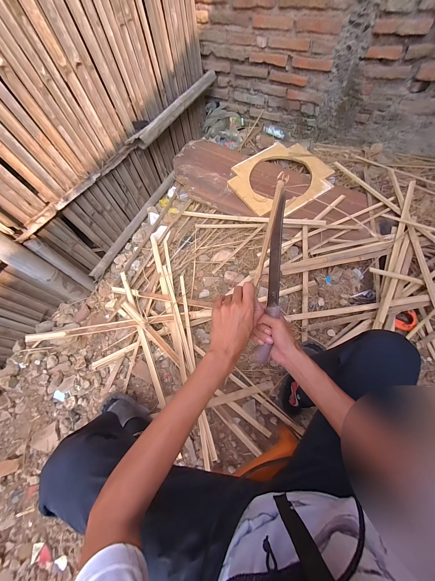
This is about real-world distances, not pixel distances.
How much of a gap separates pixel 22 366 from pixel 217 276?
0.891 meters

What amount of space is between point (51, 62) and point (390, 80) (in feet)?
4.673

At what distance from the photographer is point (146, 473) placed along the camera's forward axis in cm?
30.4

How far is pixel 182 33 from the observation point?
3.405 feet

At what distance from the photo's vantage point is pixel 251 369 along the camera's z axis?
2.975 feet

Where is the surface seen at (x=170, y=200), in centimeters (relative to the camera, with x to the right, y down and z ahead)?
(-27.1, -52.1, 127.2)

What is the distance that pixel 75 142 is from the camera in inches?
32.17

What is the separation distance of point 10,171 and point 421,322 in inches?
61.74

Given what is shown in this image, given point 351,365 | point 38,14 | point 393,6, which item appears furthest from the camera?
point 393,6

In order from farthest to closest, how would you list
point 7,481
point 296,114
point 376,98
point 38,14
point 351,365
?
point 296,114
point 376,98
point 7,481
point 38,14
point 351,365

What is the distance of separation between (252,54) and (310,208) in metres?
0.905

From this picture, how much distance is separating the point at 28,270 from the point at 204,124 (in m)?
1.335

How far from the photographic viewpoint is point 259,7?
1.028 metres

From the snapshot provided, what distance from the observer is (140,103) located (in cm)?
99.1

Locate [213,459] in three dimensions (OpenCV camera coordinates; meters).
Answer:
(-0.012, 0.569, 0.741)

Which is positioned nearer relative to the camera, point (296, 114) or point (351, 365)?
point (351, 365)

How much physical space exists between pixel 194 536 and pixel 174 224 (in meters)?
1.135

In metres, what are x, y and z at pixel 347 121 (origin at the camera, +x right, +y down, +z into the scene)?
(0.724, -0.937, 1.220)

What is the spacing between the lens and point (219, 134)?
1.402 meters

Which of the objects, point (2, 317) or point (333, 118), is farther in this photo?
point (333, 118)

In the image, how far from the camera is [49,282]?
34.55 inches

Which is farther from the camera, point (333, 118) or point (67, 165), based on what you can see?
point (333, 118)

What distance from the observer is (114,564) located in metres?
0.244
